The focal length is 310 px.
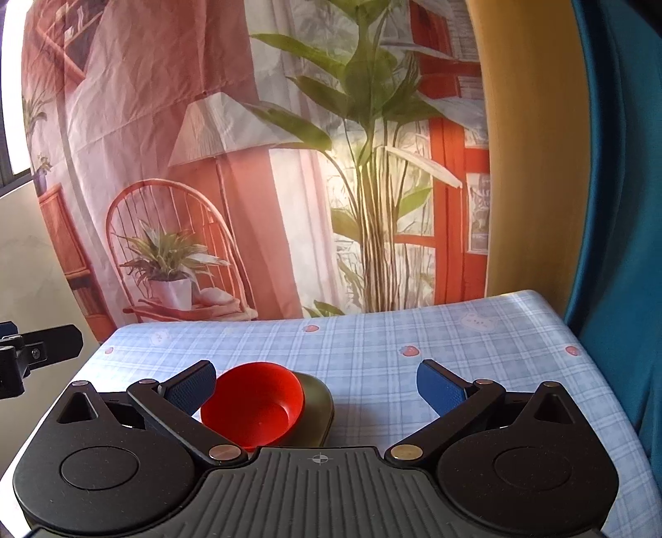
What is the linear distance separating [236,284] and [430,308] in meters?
0.420

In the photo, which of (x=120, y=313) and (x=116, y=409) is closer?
(x=116, y=409)

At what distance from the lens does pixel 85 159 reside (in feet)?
1.887

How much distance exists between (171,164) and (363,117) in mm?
395

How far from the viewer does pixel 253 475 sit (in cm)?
5.0

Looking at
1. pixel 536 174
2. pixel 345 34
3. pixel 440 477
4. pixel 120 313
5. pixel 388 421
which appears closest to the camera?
pixel 440 477

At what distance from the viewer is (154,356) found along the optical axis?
534mm

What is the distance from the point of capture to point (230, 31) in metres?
0.400

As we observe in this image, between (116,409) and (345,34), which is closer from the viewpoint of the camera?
(116,409)

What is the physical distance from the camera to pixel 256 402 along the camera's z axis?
0.369 metres

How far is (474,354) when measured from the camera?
40.9 centimetres

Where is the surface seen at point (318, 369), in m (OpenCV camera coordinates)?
(-0.003, 0.120, 0.451)

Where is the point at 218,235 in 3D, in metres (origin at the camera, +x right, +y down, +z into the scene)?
(-0.216, -0.112, 0.623)

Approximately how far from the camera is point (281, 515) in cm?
4.0

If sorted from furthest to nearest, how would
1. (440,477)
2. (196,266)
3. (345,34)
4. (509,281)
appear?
1. (196,266)
2. (509,281)
3. (345,34)
4. (440,477)

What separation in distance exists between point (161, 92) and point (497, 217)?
715mm

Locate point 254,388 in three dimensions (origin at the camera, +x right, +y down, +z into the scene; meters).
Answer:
(-0.082, 0.125, 0.366)

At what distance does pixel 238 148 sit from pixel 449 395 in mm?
552

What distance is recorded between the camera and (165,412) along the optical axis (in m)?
0.071

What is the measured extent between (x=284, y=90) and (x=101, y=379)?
64.1 cm

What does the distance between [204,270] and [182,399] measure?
0.619 meters

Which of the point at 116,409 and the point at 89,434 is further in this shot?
the point at 116,409

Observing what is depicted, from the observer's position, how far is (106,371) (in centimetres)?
50.0
